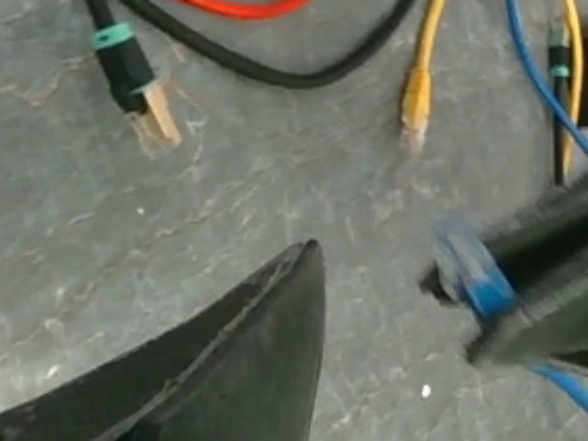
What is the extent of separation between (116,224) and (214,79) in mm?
70

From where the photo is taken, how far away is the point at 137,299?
32.6cm

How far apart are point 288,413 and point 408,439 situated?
0.336 m

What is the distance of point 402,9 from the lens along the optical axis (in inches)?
17.51

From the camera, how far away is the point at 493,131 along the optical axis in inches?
20.65

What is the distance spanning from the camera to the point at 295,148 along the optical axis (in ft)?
1.272

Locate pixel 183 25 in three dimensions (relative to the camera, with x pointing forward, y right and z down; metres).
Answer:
(0.333, -0.038, -0.070)

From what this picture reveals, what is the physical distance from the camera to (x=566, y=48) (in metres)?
0.589

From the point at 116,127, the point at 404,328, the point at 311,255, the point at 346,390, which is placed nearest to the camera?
the point at 311,255

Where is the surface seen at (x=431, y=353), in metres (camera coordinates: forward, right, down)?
(0.467, 0.071, 0.068)

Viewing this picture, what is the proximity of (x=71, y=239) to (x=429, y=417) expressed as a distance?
0.229m

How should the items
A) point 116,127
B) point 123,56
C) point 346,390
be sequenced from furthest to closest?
point 346,390
point 116,127
point 123,56

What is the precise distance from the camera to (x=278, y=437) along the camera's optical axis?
0.122 metres

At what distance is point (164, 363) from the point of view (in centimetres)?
9.9

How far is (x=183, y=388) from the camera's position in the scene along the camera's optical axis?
0.301 feet

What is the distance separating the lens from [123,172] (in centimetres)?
32.1

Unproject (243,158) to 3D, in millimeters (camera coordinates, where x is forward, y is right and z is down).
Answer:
(365, -18, -25)

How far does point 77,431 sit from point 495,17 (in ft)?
1.604

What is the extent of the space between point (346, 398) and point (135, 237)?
0.137 meters

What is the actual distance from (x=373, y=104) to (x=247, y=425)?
337 mm

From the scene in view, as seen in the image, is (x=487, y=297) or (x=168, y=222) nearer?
(x=487, y=297)

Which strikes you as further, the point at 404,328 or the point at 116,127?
the point at 404,328
